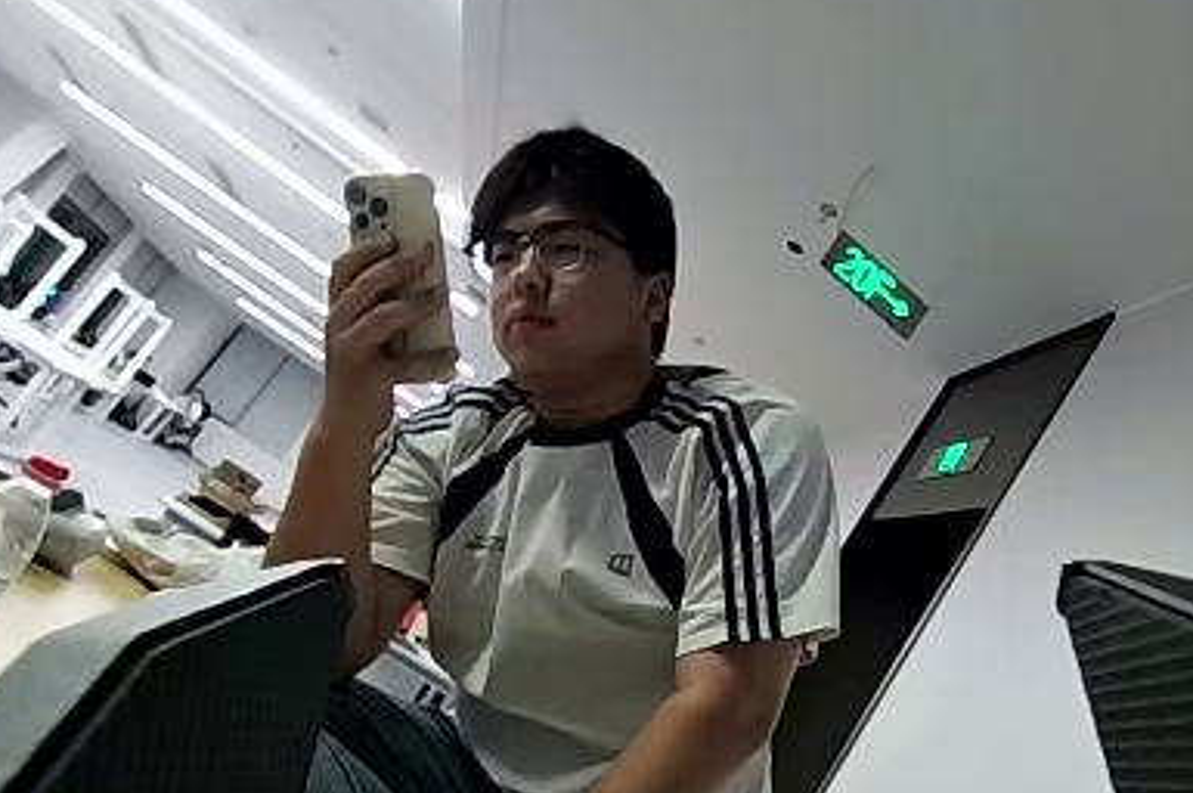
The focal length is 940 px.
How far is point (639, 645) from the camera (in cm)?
89.9
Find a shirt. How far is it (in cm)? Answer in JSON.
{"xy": [584, 559], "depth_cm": 90.6}
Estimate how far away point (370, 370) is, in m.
0.753
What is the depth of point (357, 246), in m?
0.728
